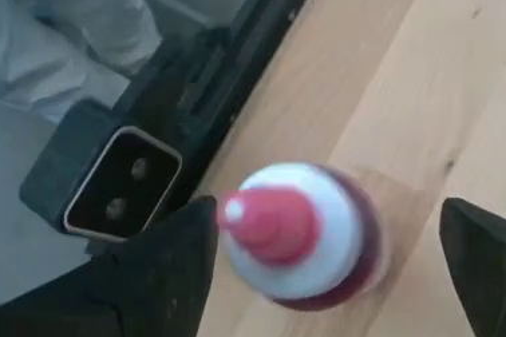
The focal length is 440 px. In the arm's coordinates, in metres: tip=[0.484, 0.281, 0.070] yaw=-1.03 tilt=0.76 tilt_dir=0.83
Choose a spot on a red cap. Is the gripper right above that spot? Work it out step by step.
Red cap: at (265, 214)
Spot straight below the gripper: (336, 221)
Error right in the image ≈ -0.010 m
Error up in the image ≈ -0.002 m
Image right, in the arm's axes = (cos(yaw), sin(yaw)) = (cos(-1.03), sin(-1.03)) = (0.515, -0.857)
Image up, in the arm's axes = (-sin(yaw), cos(yaw)) = (0.857, 0.515)
Move = error right × image right + error up × image up = -0.010 × (0.515, -0.857) + (-0.002) × (0.857, 0.515) = (-0.007, 0.008) m
Target = tip + move = (0.484, 0.281) + (-0.007, 0.008) = (0.477, 0.289) m
Distance to move = √((-0.007)² + 0.008²) = 0.011 m
Lined up (within 0.02 m)? 0.011 < 0.02, so yes
